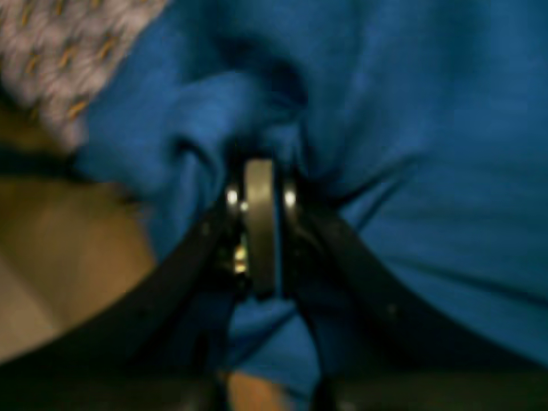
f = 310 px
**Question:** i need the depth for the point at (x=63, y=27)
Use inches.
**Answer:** 6.7in

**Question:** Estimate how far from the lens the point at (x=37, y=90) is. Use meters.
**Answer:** 0.177m

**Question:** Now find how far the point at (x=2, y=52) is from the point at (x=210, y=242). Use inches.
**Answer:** 8.0in

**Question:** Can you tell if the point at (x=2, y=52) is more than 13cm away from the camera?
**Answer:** Yes

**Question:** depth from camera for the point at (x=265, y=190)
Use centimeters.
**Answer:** 9.5cm

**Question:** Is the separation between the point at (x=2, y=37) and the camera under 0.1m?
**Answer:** No

